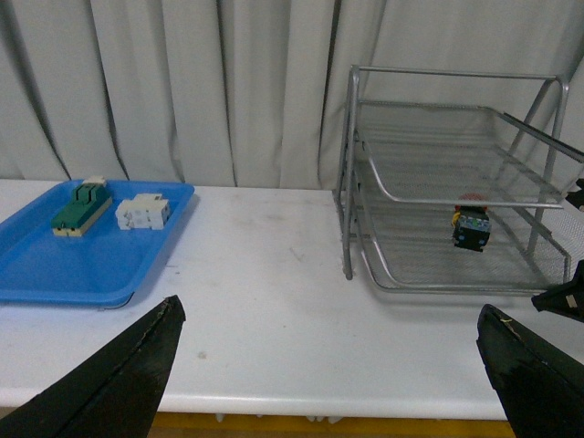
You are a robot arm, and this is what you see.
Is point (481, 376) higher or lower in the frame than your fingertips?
Point (481, 376) is lower in the frame.
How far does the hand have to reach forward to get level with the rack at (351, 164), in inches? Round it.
16 inches ahead.
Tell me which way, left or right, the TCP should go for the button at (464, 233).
Right, I think.
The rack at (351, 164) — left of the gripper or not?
No.
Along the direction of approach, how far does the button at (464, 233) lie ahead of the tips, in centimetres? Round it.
The button at (464, 233): 28 centimetres.
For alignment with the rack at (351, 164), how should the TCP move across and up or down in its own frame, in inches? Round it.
To line the gripper up with the rack at (351, 164) in its own frame, it should move 3 inches right and 5 inches down.
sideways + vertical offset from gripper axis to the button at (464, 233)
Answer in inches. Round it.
The gripper should go 8 inches right and 6 inches down.
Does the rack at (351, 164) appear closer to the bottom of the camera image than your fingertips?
No.
